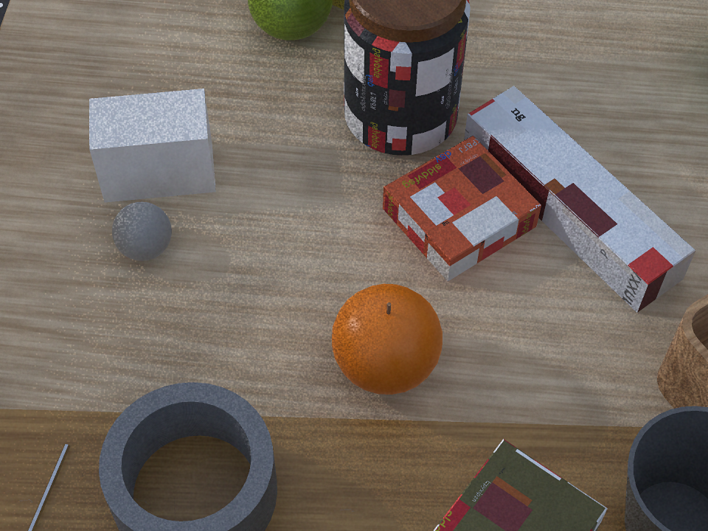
Prompt: I want to know how far the spot at (473, 206) is from the camera.
Response: The depth is 0.840 metres.

Prompt: distance camera the box at (460, 207)
Response: It's about 0.839 metres away.

Prompt: what depth is the spot at (378, 91) at
Response: It's 0.839 metres away.

Prompt: In terms of depth, which comes first from the camera: the spot at (642, 380) or the spot at (656, 8)?
Response: Looks like the spot at (642, 380).

Prompt: What's the camera's distance to the block at (152, 145)?
Response: It's 0.828 metres away.

